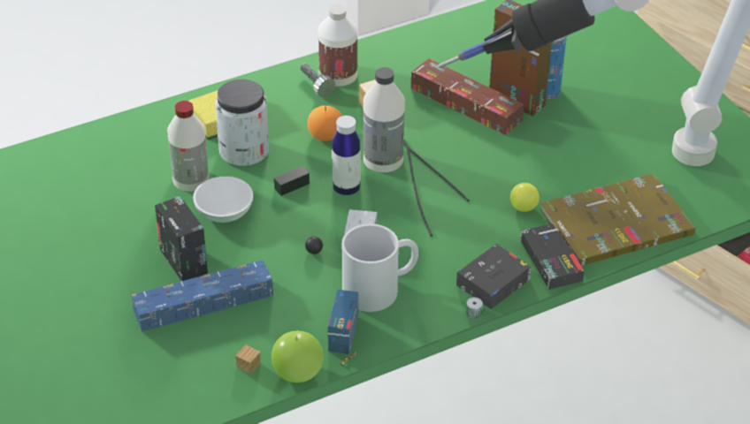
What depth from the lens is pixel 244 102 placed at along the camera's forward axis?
255.3cm

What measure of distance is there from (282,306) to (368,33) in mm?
1967

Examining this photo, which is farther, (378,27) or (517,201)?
(378,27)

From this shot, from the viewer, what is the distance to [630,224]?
2510 millimetres

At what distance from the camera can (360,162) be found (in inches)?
100.71

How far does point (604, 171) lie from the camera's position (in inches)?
103.40

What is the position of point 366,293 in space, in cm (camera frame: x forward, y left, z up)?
(236.1, 1.3, -12.2)

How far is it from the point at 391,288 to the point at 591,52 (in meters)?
0.737

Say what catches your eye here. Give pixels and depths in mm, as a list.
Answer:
- box (181, 238): 2369 mm

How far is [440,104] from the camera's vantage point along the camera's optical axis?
9.036ft

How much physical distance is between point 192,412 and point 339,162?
0.509 m

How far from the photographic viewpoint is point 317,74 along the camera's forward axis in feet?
9.101

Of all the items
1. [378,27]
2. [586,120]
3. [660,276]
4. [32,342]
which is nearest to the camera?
[32,342]

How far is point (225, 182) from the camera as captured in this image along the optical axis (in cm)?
256.2

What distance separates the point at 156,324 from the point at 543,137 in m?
0.758

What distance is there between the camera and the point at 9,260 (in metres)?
2.463

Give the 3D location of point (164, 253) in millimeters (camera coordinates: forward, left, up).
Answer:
(2462, 327, -65)

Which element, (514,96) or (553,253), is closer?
(553,253)
